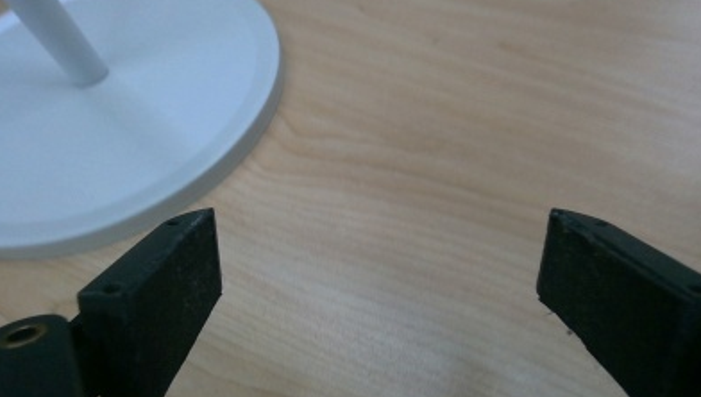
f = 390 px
- The surface at x=592, y=15 vs the surface at x=662, y=84: is the first one farther from the camera?
a. No b. Yes
- b.
- What's the camera depth reading for the surface at x=567, y=122?
a. 7.5 inches b. 4.5 inches
- a.
- Between the surface at x=594, y=84 and the surface at x=265, y=45, what's the distance?
a. 50.6 inches b. 13.6 inches c. 7.0 inches d. 26.2 inches
- c.
- Check whether the distance from the camera to the surface at x=462, y=342 is below 2.4 inches.
a. Yes b. No
- b.
- Is the surface at x=535, y=338 in excess of 2 inches from the lens?
a. No b. Yes
- b.
- Give me the range from the camera to the surface at x=265, y=45.
a. 8.7 inches b. 15.1 inches
- a.
- 5 inches: is the surface at x=594, y=84 farther than that from the camera?
a. Yes b. No
- a.
